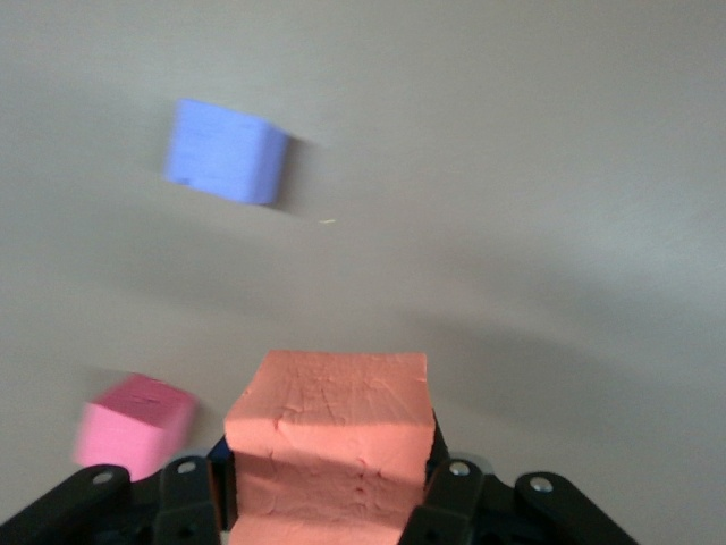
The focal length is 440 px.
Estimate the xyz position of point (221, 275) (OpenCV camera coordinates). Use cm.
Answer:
(-12.5, -0.2, 37.9)

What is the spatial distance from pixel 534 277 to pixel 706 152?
153mm

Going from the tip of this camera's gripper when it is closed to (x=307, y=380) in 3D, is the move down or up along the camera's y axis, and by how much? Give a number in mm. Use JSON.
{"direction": "up", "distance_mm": 27}

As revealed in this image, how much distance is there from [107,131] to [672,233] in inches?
18.23

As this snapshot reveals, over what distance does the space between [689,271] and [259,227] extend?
1.139 feet

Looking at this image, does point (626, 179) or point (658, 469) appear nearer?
point (626, 179)

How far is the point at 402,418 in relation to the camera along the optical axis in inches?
4.92

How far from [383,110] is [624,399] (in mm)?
311

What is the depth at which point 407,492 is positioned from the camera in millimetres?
124

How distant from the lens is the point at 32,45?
1.164 ft

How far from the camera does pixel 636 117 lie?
1.066 ft

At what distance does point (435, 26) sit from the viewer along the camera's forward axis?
32.5 centimetres

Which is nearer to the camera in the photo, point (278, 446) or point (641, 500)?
point (278, 446)

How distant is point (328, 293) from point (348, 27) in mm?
208

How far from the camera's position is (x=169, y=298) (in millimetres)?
388

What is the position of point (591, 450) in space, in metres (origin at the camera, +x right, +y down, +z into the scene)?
(0.196, 0.151, 0.380)

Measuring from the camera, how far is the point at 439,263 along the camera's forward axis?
14.18 inches

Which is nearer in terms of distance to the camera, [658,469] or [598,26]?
[598,26]

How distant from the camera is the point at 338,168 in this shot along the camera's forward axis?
0.352m

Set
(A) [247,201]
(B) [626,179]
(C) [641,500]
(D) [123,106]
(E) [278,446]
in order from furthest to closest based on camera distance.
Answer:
(C) [641,500]
(D) [123,106]
(B) [626,179]
(A) [247,201]
(E) [278,446]

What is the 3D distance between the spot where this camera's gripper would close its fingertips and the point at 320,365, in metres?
0.031

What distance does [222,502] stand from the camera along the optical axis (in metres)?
0.121

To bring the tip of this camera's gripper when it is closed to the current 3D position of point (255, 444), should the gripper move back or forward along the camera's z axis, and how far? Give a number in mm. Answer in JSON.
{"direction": "back", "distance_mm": 39}

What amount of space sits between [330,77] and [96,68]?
192 mm

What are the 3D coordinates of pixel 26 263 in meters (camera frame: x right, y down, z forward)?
(-0.307, -0.012, 0.394)

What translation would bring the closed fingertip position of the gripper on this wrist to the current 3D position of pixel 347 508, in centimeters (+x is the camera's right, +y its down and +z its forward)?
(0.5, 0.4, -4.0)

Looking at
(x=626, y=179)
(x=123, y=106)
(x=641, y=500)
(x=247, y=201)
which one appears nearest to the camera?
(x=247, y=201)
